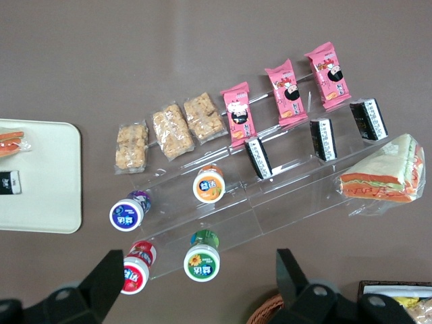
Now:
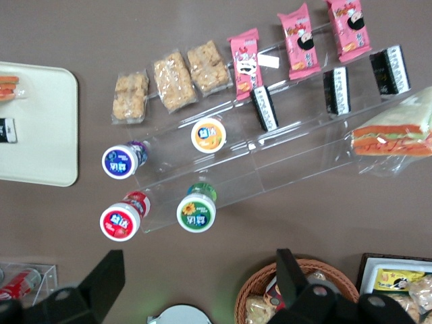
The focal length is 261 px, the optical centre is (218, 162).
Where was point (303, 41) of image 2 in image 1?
[289, 92]
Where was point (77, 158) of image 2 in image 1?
[80, 206]
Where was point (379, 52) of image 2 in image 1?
[357, 104]
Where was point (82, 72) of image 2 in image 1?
[84, 124]
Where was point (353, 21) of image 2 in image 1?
[332, 73]
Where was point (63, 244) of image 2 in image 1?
hidden
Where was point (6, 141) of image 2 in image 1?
[11, 193]
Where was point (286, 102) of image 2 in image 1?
[277, 144]
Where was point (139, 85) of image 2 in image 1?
[139, 136]
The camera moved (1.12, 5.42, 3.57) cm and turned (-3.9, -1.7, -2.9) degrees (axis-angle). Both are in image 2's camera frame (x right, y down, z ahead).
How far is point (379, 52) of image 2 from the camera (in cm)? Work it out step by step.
In image 1: (357, 104)
Lens distortion: small
With the camera's turn undone = (357, 104) rotated by (3.9, 1.7, 2.9) degrees = (373, 92)
Parallax in y = 92 − 52 = 40 px
Pixels from centre = 92 − 162 = -70 px
Depth = (focal length × move down − pixels from centre × move ahead) ÷ parallax = (261 × 5.42 − (-70) × 3.57) ÷ 40 = (1414.62 − (-249.9)) ÷ 40 = 1664.52 ÷ 40 = 41.6 cm
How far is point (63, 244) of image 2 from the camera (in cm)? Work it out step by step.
In image 1: hidden, so can't triangulate
Estimated depth ≈ 64.7 cm
